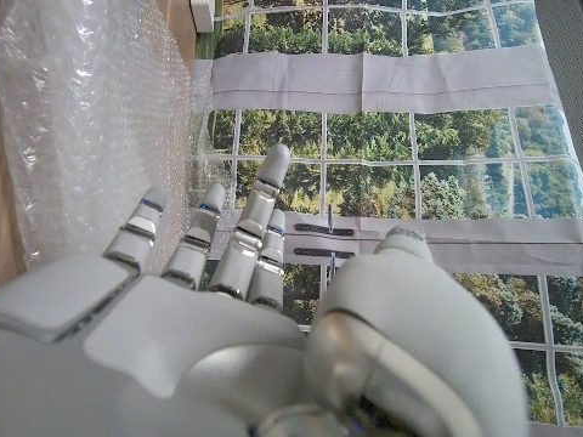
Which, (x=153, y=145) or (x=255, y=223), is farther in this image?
(x=153, y=145)

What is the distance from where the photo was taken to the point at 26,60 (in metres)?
0.17

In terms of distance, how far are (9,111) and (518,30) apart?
36.90 inches

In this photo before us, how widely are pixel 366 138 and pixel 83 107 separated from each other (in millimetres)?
561

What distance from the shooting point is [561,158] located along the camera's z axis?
0.59 meters

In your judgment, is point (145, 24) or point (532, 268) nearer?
point (145, 24)

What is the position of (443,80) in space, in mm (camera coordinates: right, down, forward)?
(344, -291, 669)

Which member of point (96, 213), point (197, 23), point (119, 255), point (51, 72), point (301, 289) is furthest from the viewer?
point (197, 23)

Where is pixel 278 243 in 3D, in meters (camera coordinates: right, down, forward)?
(-0.008, 0.013, 0.148)

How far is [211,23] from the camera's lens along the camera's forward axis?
2.281 feet

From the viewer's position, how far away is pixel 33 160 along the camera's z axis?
0.17 m

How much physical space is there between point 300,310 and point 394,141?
1.304 feet

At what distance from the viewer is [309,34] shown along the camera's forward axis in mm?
701

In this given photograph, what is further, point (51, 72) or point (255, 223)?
point (51, 72)

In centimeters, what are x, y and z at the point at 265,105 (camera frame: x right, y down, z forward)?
(-6.5, -24.6, 63.9)

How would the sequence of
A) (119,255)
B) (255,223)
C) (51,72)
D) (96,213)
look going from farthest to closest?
(96,213) → (51,72) → (255,223) → (119,255)

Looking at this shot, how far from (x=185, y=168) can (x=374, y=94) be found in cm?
46.0

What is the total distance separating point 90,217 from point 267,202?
0.476ft

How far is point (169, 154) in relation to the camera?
1.504ft

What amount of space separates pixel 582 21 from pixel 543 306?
135.1 centimetres

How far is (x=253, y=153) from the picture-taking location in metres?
0.60

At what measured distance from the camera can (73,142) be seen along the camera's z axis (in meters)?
0.17

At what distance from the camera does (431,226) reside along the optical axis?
0.58m
